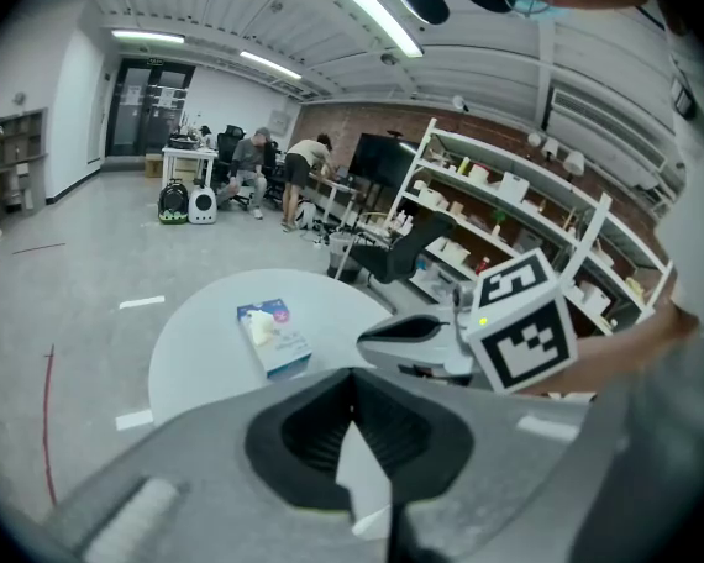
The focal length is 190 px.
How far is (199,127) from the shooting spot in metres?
2.46

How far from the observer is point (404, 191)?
2142mm

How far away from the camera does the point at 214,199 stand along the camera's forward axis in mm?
1623

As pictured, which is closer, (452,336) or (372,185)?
(452,336)

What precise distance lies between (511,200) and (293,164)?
2455mm

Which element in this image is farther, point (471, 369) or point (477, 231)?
point (477, 231)

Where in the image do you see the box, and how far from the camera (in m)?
(272,338), 0.275 m

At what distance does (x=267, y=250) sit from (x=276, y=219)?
3.262 ft

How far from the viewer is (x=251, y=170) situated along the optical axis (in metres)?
2.09

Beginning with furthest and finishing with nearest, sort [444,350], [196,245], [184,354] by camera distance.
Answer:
[196,245] > [184,354] > [444,350]

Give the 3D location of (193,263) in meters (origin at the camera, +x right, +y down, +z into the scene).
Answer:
(-1.226, -0.132, 1.168)

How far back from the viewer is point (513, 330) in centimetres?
8.2

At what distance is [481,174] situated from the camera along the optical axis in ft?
5.15

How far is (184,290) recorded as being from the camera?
3.144ft

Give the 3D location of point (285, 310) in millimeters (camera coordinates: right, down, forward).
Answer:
(-123, 55, 333)

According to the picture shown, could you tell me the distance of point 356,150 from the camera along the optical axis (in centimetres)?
262.0

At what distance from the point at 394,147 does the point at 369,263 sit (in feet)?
6.52

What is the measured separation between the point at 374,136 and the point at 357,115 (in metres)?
1.22
